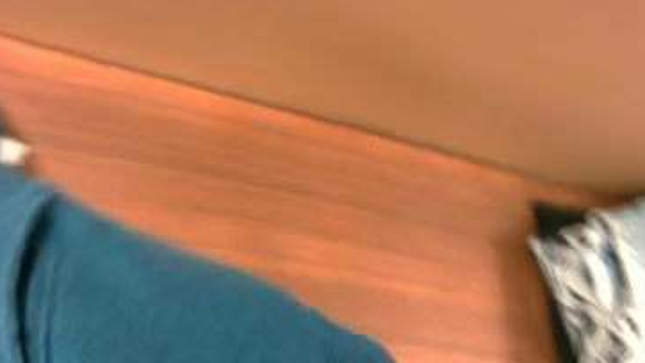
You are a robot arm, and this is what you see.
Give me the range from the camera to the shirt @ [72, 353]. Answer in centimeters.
Roughly 8.8 cm.

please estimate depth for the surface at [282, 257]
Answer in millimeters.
Roughly 536 mm.

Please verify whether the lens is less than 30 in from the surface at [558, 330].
Yes.

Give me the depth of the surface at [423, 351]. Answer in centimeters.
Roughly 54.2 cm.

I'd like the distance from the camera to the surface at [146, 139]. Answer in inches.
Roughly 21.4 in.

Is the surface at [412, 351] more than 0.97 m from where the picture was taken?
No.

